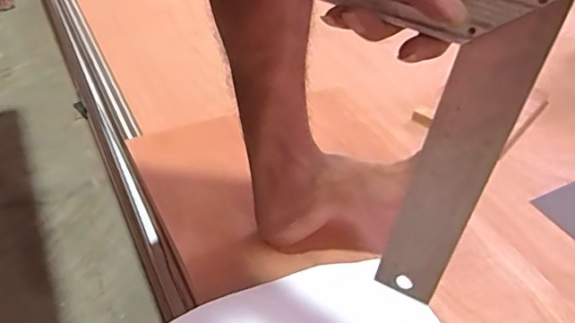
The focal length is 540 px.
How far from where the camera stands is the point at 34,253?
1174mm

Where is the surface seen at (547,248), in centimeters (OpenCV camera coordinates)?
(31.9, 10.7, 68.5)

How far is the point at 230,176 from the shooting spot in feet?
2.34

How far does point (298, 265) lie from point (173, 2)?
0.74 m

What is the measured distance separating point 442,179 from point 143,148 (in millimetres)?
498

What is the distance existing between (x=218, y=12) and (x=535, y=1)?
1.003 feet

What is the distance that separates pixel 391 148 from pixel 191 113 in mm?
310

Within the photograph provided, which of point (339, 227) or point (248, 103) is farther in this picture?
point (339, 227)

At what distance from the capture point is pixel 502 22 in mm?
299

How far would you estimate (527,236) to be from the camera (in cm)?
69.2

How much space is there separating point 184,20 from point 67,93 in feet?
2.40

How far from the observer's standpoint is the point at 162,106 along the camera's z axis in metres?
0.84

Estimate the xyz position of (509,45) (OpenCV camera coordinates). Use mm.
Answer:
(122, -64, 305)

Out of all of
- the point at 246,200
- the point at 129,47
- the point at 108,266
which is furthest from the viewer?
the point at 108,266

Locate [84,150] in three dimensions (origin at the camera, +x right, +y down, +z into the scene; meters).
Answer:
(-0.551, -0.029, 1.442)

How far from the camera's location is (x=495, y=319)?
1.901 feet

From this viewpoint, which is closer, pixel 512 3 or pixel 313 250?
pixel 512 3

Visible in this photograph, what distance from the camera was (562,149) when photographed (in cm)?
84.6

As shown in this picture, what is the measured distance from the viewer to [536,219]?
721mm

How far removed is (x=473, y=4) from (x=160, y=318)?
939 millimetres

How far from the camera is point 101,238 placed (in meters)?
1.21

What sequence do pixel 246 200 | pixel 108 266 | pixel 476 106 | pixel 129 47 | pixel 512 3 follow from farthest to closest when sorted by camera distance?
pixel 108 266, pixel 129 47, pixel 246 200, pixel 476 106, pixel 512 3

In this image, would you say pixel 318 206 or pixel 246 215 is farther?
pixel 246 215
